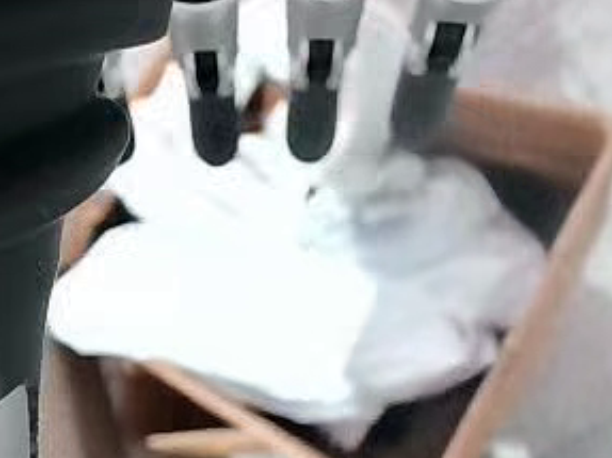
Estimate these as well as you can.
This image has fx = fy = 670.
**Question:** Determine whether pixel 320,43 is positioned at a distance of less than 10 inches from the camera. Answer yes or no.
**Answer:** Yes

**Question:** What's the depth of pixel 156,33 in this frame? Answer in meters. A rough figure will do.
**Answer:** 0.07 meters

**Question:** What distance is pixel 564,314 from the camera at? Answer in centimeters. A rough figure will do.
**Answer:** 64 centimeters

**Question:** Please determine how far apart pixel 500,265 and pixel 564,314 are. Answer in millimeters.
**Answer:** 189 millimeters

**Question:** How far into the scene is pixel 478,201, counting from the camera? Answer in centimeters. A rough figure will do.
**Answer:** 50 centimeters

